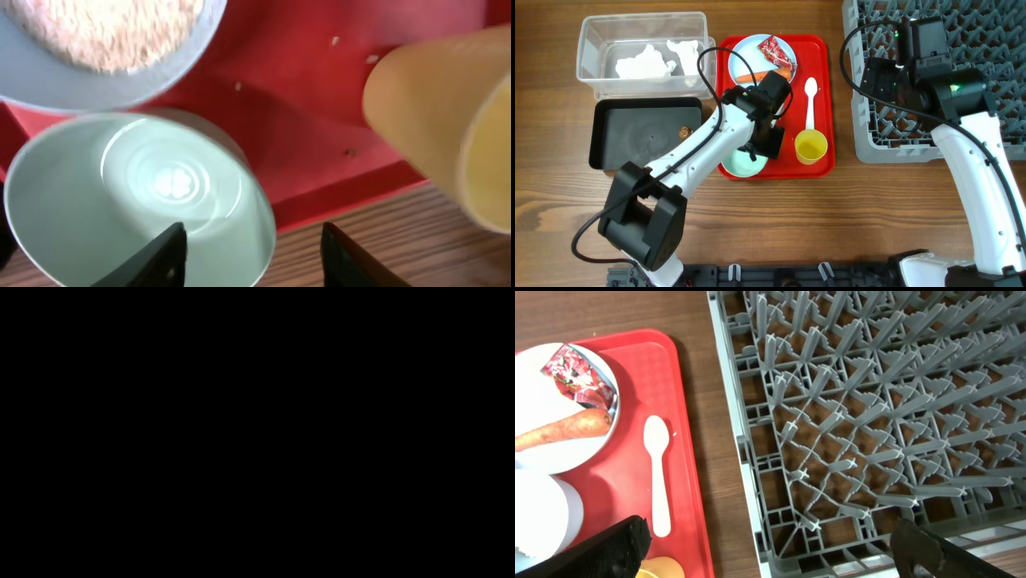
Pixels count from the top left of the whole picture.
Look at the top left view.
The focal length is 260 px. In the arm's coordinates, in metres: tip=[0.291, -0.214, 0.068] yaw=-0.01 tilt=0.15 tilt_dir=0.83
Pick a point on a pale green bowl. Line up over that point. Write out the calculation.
Pale green bowl: at (136, 191)
Where the gripper would land: (242, 158)
Offset right in the picture ≈ -0.067 m
Offset up in the picture ≈ -0.020 m
Picture right, in the arm's axes = (cos(yaw), sin(yaw)) = (cos(-0.01), sin(-0.01)) = (1.000, -0.010)
Picture up, in the arm's axes = (-sin(yaw), cos(yaw)) = (0.010, 1.000)
Move = offset right × picture right + offset up × picture up = -0.067 × (1.000, -0.010) + (-0.020) × (0.010, 1.000) = (-0.067, -0.019) m
Goal = tip + move = (0.291, -0.214) + (-0.067, -0.019) = (0.224, -0.233) m
Distance to move = √((-0.067)² + (-0.019)²) = 0.070 m
Lined up to begin with (within 0.02 m)? 0.070 ≥ 0.02, so no
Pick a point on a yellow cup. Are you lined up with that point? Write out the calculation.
Yellow cup: at (447, 120)
Where the gripper would land: (242, 158)
Offset right in the picture ≈ 0.064 m
Offset up in the picture ≈ 0.045 m
Picture right, in the arm's axes = (cos(yaw), sin(yaw)) = (cos(-0.01), sin(-0.01)) = (1.000, -0.010)
Picture up, in the arm's axes = (-sin(yaw), cos(yaw)) = (0.010, 1.000)
Move = offset right × picture right + offset up × picture up = 0.064 × (1.000, -0.010) + 0.045 × (0.010, 1.000) = (0.064, 0.044) m
Goal = tip + move = (0.291, -0.214) + (0.064, 0.044) = (0.355, -0.170) m
Distance to move = √(0.064² + 0.044²) = 0.078 m
Lined up (within 0.02 m)? 0.078 ≥ 0.02, so no
